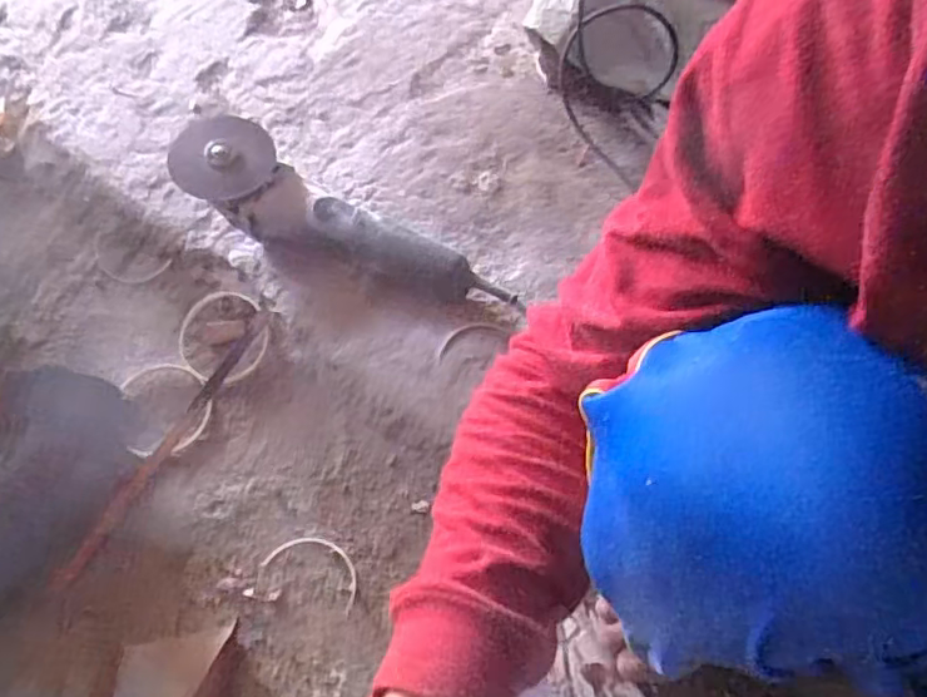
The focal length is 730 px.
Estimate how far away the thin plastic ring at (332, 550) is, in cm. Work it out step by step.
Opposite edges: (258, 564), (358, 591)
Physical size ≈ 8.7 cm
Apparent size = √((358 - 258)² + (591 - 564)²) = 104 px
Depth = focal length × physical size / apparent size = 730 × 8.7 / 104 = 61.1 cm
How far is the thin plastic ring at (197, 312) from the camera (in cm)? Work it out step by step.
Opposite edges: (226, 290), (226, 387)
Physical size ≈ 9.4 cm
Apparent size = 387 - 290 = 97 px
Depth = focal length × physical size / apparent size = 730 × 9.4 / 97 = 70.7 cm
